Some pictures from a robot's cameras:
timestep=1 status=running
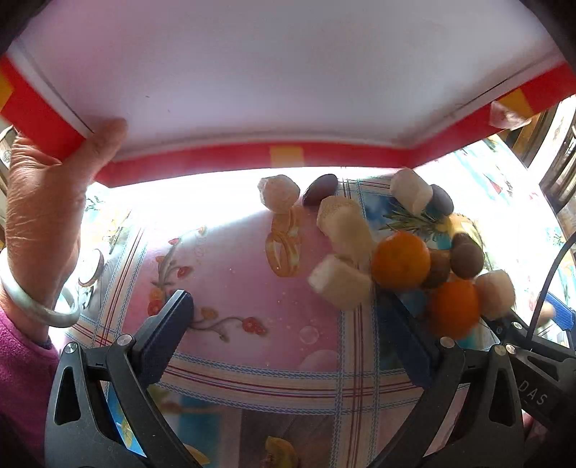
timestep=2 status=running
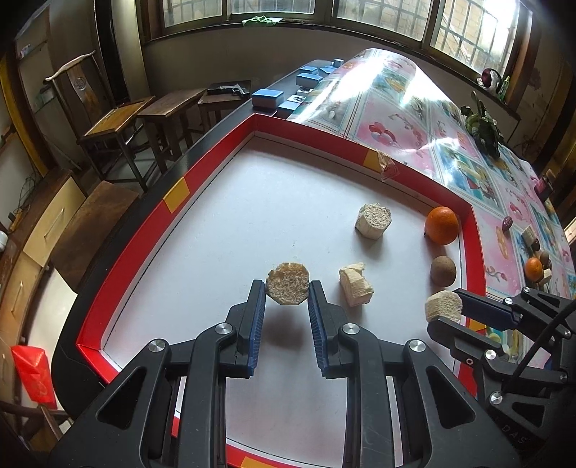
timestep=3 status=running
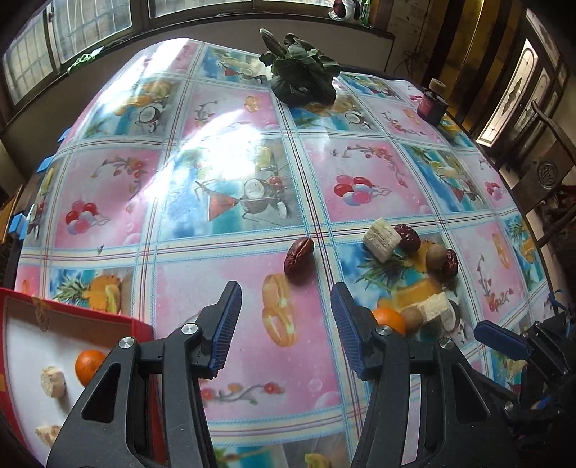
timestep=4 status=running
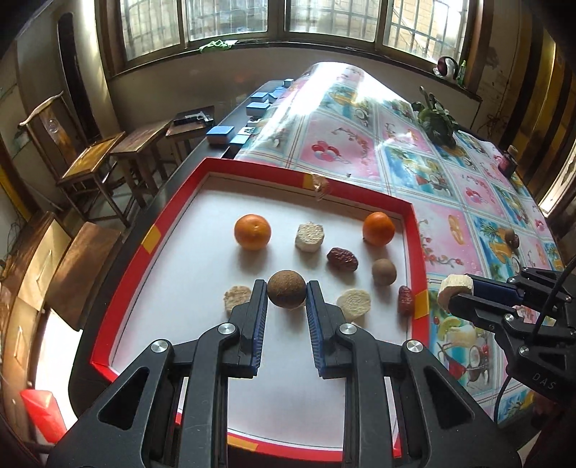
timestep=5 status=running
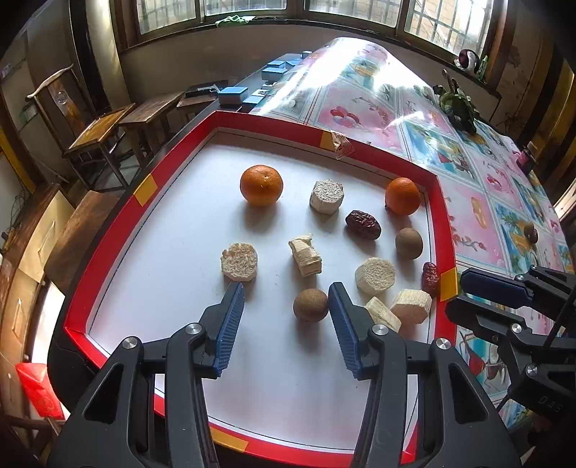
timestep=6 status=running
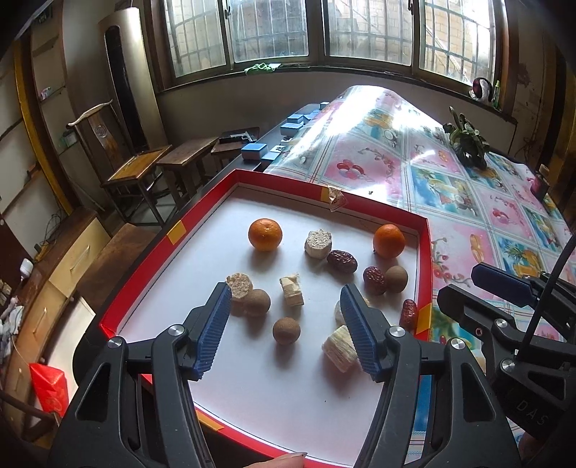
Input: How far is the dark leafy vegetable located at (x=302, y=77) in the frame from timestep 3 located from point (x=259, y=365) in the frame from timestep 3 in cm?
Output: Measured point to point, the dark leafy vegetable located at (x=302, y=77) in the frame from timestep 3 and point (x=259, y=365) in the frame from timestep 3 are 36.5 cm apart.
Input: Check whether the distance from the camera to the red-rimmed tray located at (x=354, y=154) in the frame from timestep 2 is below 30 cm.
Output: yes
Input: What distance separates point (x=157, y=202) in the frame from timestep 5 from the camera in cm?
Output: The estimated depth of point (x=157, y=202) in the frame from timestep 5 from the camera is 17.7 cm.
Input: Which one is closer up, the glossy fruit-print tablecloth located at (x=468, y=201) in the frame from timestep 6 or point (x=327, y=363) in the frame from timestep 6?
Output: The glossy fruit-print tablecloth located at (x=468, y=201) in the frame from timestep 6 and point (x=327, y=363) in the frame from timestep 6 differ in depth, and the closer of them is point (x=327, y=363) in the frame from timestep 6.
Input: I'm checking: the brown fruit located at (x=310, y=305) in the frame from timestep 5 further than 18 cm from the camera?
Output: no
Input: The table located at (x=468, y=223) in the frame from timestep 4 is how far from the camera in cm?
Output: The distance between the lens and the table located at (x=468, y=223) in the frame from timestep 4 is 25.9 cm.
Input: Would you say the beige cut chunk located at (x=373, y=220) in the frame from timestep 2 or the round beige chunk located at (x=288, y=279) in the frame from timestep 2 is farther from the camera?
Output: When the beige cut chunk located at (x=373, y=220) in the frame from timestep 2 and the round beige chunk located at (x=288, y=279) in the frame from timestep 2 are compared by camera distance, the farther is the beige cut chunk.
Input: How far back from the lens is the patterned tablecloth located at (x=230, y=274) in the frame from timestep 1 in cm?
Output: The camera is separated from the patterned tablecloth located at (x=230, y=274) in the frame from timestep 1 by 12.3 cm.
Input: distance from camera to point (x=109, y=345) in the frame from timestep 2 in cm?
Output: From the lens, point (x=109, y=345) in the frame from timestep 2 is about 10.6 cm away.
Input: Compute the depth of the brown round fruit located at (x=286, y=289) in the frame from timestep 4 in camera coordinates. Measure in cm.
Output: The brown round fruit located at (x=286, y=289) in the frame from timestep 4 sits 11.3 cm from the camera.
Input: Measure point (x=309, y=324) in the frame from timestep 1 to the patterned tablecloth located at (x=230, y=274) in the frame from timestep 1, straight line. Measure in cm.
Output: From point (x=309, y=324) in the frame from timestep 1 to the patterned tablecloth located at (x=230, y=274) in the frame from timestep 1 it is 5.2 cm.
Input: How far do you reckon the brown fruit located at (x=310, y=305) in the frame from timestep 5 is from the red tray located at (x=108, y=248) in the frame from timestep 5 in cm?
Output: The straight-line distance between the brown fruit located at (x=310, y=305) in the frame from timestep 5 and the red tray located at (x=108, y=248) in the frame from timestep 5 is 15.4 cm.
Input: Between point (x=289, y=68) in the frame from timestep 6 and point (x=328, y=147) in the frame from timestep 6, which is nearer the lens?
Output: Between point (x=328, y=147) in the frame from timestep 6 and point (x=289, y=68) in the frame from timestep 6, the one that comes first in depth is point (x=328, y=147) in the frame from timestep 6.
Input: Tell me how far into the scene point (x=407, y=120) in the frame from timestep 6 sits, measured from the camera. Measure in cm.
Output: Point (x=407, y=120) in the frame from timestep 6 appears at a camera distance of 43.8 cm.
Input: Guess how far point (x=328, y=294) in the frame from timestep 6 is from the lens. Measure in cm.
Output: From the look of it, point (x=328, y=294) in the frame from timestep 6 is 19.2 cm from the camera.
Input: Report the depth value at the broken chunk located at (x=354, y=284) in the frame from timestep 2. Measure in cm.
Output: From the look of it, the broken chunk located at (x=354, y=284) in the frame from timestep 2 is 12.4 cm from the camera.
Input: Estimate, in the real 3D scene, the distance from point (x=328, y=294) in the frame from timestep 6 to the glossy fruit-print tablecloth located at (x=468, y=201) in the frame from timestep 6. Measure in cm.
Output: Measured point to point, point (x=328, y=294) in the frame from timestep 6 and the glossy fruit-print tablecloth located at (x=468, y=201) in the frame from timestep 6 are 30.9 cm apart.
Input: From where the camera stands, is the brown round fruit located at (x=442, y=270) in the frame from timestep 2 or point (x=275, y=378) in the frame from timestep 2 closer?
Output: Between the brown round fruit located at (x=442, y=270) in the frame from timestep 2 and point (x=275, y=378) in the frame from timestep 2, the one closer to the camera is point (x=275, y=378) in the frame from timestep 2.
